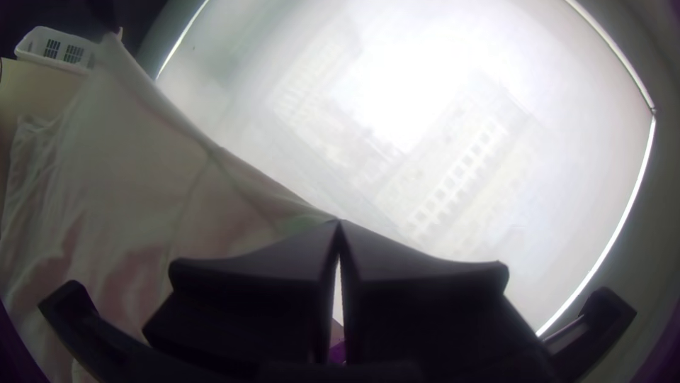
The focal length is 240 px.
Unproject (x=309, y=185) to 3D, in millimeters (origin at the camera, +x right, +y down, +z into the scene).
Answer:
(-93, 68, 729)

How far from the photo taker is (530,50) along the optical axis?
0.50 metres

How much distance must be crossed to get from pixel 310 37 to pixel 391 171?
19.72 inches

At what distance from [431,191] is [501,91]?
349mm

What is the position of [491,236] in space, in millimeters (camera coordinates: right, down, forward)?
(415, 203, 557)

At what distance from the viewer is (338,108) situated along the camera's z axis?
701 millimetres

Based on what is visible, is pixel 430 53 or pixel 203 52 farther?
pixel 203 52

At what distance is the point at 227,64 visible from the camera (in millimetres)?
809

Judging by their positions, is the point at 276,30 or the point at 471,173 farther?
the point at 276,30

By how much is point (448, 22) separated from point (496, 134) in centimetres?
35.9

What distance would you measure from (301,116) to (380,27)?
1.226ft

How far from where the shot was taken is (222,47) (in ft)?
2.68

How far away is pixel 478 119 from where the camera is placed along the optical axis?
1.895 feet

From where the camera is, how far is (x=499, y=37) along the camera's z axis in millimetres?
537

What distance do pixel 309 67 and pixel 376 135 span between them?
1.006 ft

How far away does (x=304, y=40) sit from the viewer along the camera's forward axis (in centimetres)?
72.8

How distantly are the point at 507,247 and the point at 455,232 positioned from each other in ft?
0.56

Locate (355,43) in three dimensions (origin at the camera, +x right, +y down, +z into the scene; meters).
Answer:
(0.044, -0.364, 0.680)

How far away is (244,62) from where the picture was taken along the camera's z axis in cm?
79.0

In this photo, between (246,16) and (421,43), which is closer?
(421,43)

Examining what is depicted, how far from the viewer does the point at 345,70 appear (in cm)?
69.1
